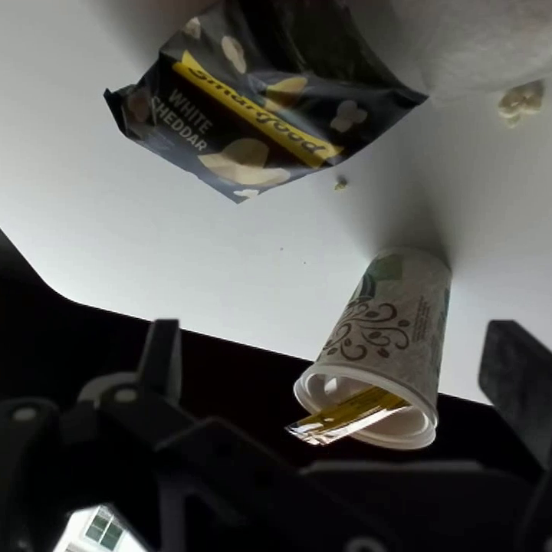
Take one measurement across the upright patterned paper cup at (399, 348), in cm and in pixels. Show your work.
True size ~ 7.3 cm
Edge pixels: (325, 341), (442, 352)
Size in the image = sqrt((442 - 325)**2 + (352 - 341)**2) = 118 px
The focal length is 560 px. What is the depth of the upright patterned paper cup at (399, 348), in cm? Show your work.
Depth = focal length * true size / size in the image = 560 * 7.3 / 118 = 34.6 cm
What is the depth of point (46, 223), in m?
0.618
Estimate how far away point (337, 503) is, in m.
0.077
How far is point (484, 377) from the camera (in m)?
0.161
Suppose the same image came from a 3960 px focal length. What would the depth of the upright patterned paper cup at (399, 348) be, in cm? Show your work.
Depth = focal length * true size / size in the image = 3960 * 7.3 / 118 = 245.0 cm
